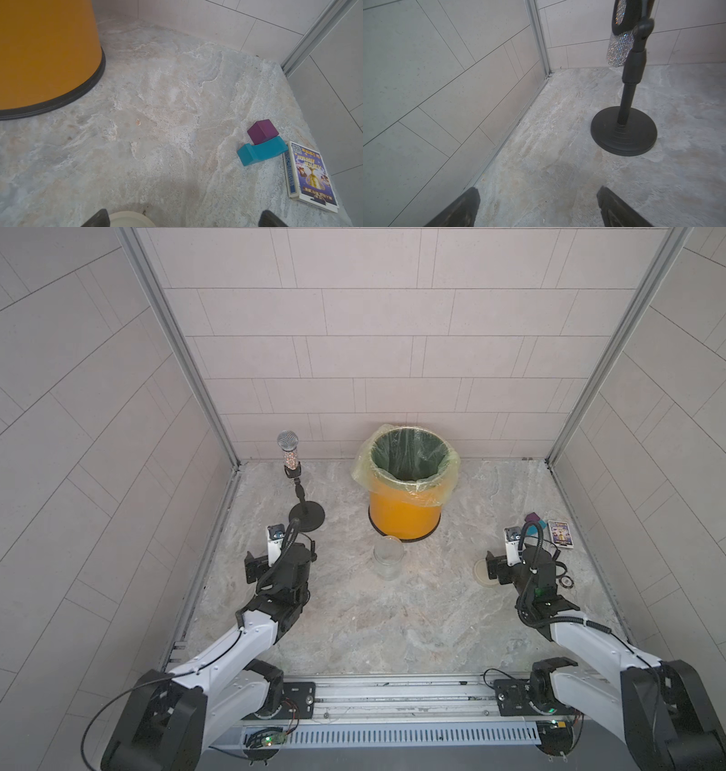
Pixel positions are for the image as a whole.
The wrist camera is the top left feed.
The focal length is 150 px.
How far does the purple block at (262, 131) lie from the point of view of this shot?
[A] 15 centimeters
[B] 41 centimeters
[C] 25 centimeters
[C] 25 centimeters
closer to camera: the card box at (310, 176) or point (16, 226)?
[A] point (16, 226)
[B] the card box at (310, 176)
[A] point (16, 226)
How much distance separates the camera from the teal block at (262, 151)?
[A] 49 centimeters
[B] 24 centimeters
[B] 24 centimeters
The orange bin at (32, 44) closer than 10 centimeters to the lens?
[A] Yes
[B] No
[B] No
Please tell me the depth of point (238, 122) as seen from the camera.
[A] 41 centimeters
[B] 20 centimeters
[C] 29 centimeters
[C] 29 centimeters
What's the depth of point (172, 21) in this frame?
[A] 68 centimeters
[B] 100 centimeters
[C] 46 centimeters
[C] 46 centimeters
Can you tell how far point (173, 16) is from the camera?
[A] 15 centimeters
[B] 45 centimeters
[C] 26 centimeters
[B] 45 centimeters
